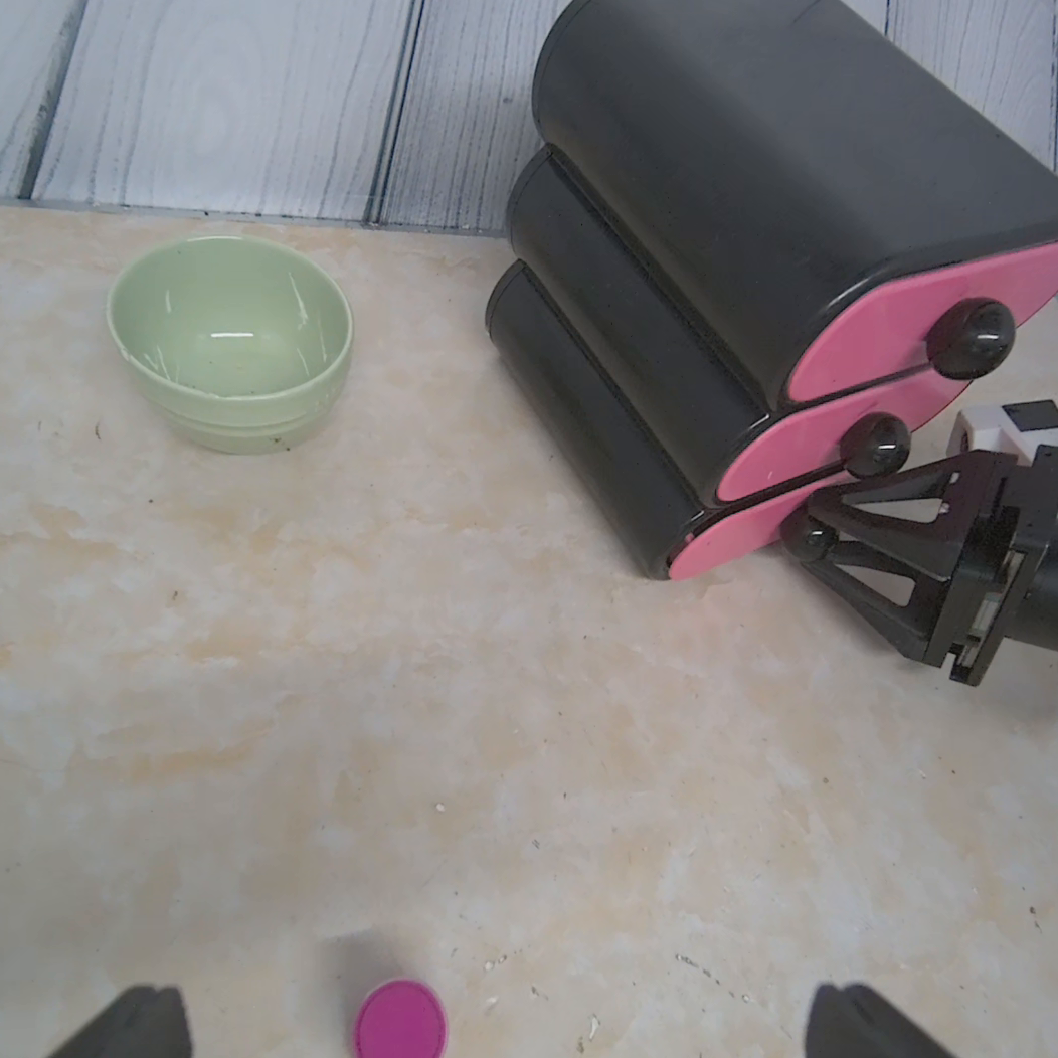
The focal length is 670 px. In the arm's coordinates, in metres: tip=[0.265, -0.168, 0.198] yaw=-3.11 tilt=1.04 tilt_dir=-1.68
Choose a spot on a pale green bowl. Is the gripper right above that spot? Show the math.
Pale green bowl: at (229, 323)
Spot straight below the gripper: (371, 1036)
Offset right in the picture ≈ -0.098 m
Offset up in the picture ≈ 0.308 m
Picture right, in the arm's axes = (cos(yaw), sin(yaw)) = (cos(-3.11), sin(-3.11)) = (-1.000, -0.032)
Picture up, in the arm's axes = (-sin(yaw), cos(yaw)) = (0.032, -1.000)
Move = offset right × picture right + offset up × picture up = -0.098 × (-1.000, -0.032) + 0.308 × (0.032, -1.000) = (0.108, -0.305) m
New position = tip + move = (0.265, -0.168) + (0.108, -0.305) = (0.373, -0.473) m
Distance to move = √(0.108² + (-0.305)²) = 0.324 m
Lined up (within 0.02 m)? 0.324 ≥ 0.02, so no
